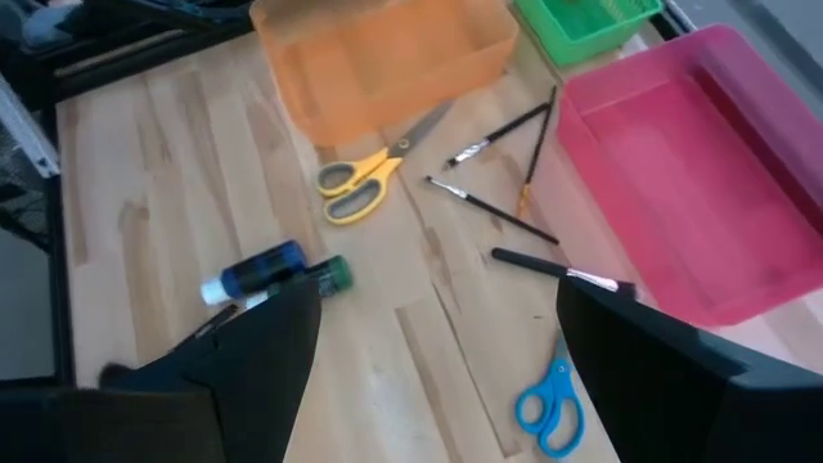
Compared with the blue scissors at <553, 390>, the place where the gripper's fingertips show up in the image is higher.
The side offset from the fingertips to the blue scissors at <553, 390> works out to 11.6 centimetres to the right.
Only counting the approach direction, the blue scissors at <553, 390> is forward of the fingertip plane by 19.7 centimetres.
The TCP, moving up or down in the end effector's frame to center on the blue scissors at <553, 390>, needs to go 20.6 centimetres down.
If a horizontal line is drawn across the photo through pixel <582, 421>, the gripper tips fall above it.
